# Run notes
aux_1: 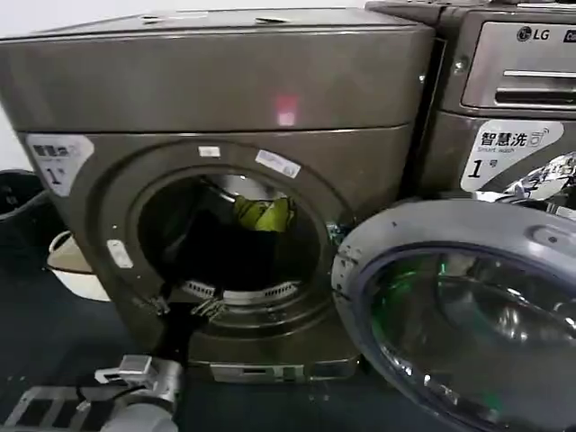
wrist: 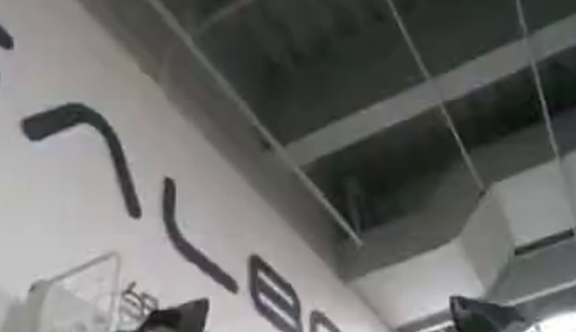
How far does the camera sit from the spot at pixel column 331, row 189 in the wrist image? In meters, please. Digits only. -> 2.85
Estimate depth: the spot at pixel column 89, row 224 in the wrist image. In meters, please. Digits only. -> 1.38
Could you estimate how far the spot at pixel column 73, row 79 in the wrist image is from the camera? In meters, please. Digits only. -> 1.53
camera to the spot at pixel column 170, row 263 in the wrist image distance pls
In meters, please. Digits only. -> 1.62
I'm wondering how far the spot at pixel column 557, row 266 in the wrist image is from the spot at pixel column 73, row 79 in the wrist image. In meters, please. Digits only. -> 2.64
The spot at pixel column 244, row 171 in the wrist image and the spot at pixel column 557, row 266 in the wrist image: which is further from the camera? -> spot at pixel column 557, row 266 in the wrist image
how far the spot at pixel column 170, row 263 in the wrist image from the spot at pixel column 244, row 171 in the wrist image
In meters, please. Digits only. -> 0.69
